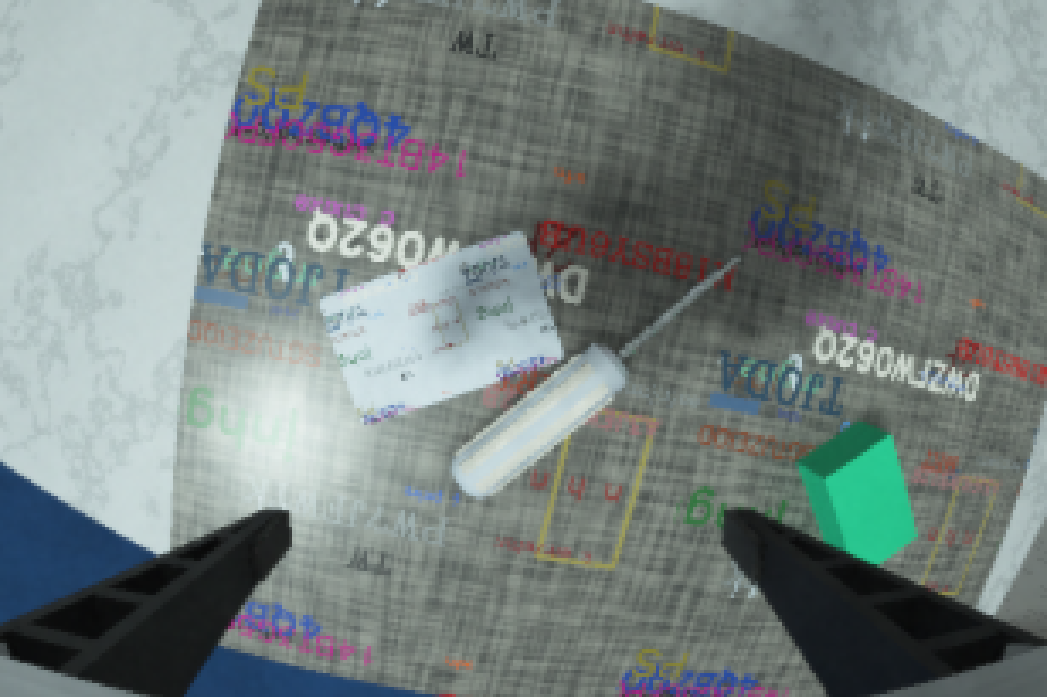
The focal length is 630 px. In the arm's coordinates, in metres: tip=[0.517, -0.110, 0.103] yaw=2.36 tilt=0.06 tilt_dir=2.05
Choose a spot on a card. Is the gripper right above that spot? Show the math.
Card: at (443, 328)
Going straight down, the gripper lands at: (492, 430)
Offset right in the picture ≈ -0.019 m
Offset up in the picture ≈ 0.038 m
Picture right, in the arm's axes = (cos(yaw), sin(yaw)) = (cos(2.36), sin(2.36)) = (-0.710, 0.704)
Picture up, in the arm's axes = (-sin(yaw), cos(yaw)) = (-0.704, -0.710)
Move = offset right × picture right + offset up × picture up = -0.019 × (-0.710, 0.704) + 0.038 × (-0.704, -0.710) = (-0.013, -0.040) m
New position = tip + move = (0.517, -0.110) + (-0.013, -0.040) = (0.504, -0.150) m
Length of the move = √((-0.013)² + (-0.040)²) = 0.042 m
Lined up (within 0.02 m)? 0.042 ≥ 0.02, so no
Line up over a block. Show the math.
Block: at (858, 494)
Going straight down, the gripper lands at: (492, 430)
Offset right in the picture ≈ 0.157 m
Offset up in the picture ≈ -0.032 m
Picture right, in the arm's axes = (cos(yaw), sin(yaw)) = (cos(2.36), sin(2.36)) = (-0.710, 0.704)
Picture up, in the arm's axes = (-sin(yaw), cos(yaw)) = (-0.704, -0.710)
Move = offset right × picture right + offset up × picture up = 0.157 × (-0.710, 0.704) + (-0.032) × (-0.704, -0.710) = (-0.089, 0.133) m
New position = tip + move = (0.517, -0.110) + (-0.089, 0.133) = (0.428, 0.023) m
Length of the move = √((-0.089)² + 0.133²) = 0.160 m
Lined up to begin with (within 0.02 m)? 0.160 ≥ 0.02, so no
